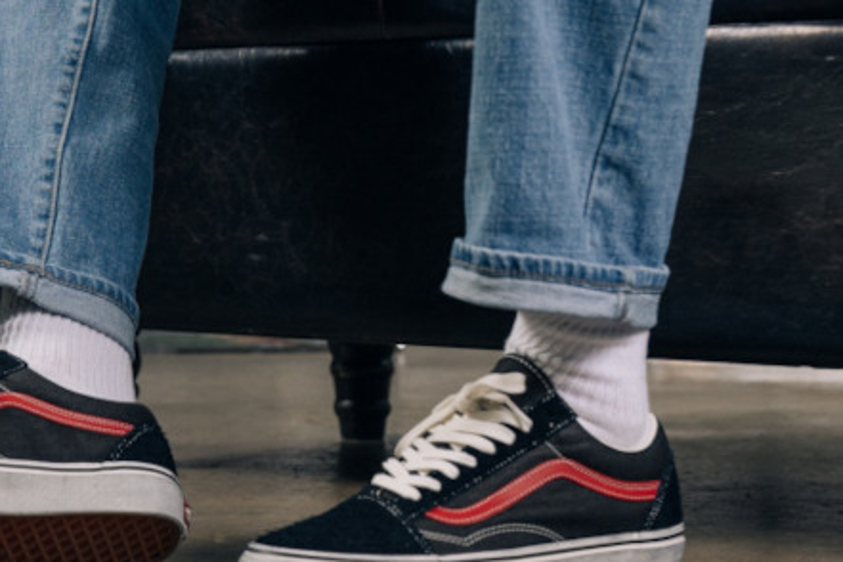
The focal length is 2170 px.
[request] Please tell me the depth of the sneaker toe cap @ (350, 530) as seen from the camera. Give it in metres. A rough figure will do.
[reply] 1.21 metres
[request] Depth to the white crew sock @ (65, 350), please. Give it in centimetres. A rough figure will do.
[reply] 132 centimetres
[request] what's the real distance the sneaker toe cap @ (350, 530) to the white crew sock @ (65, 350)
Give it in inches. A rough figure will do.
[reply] 9 inches
